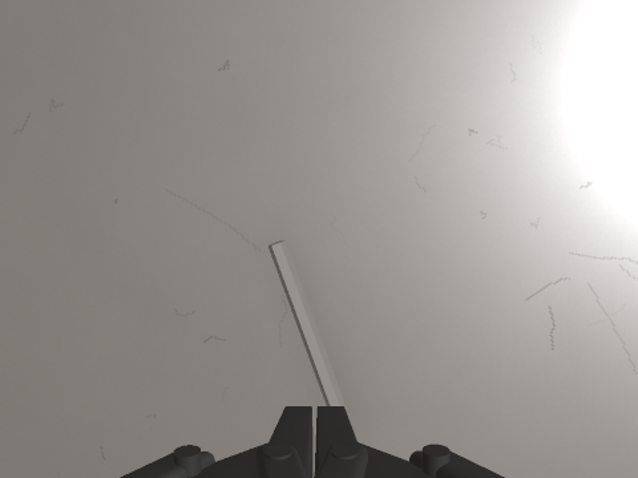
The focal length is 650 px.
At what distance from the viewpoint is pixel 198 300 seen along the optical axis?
0.184 metres

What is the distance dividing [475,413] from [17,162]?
0.146 metres

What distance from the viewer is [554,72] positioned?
0.174 meters

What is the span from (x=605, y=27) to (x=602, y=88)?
16 mm

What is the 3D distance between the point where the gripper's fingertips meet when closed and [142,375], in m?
0.070

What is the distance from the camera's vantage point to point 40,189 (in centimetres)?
18.3

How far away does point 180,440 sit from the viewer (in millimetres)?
188

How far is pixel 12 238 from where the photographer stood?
0.606 ft

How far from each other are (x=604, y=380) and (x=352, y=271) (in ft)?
0.247

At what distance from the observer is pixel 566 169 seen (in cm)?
17.6

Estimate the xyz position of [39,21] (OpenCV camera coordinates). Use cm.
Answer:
(-7.7, -6.0, 17.9)

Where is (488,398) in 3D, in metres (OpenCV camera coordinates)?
(0.047, 0.045, 0.182)

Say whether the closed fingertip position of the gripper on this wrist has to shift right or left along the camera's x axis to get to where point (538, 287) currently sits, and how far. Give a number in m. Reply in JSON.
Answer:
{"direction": "right", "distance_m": 0.061}

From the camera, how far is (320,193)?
179mm

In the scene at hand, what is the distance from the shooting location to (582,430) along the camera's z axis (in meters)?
0.182

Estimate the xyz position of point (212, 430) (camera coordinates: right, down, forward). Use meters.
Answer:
(-0.031, 0.055, 0.187)

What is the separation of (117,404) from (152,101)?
8.6 centimetres

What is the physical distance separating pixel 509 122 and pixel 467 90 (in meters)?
0.014

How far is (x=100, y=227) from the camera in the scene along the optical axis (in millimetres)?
183

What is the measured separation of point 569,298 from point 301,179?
0.080 meters
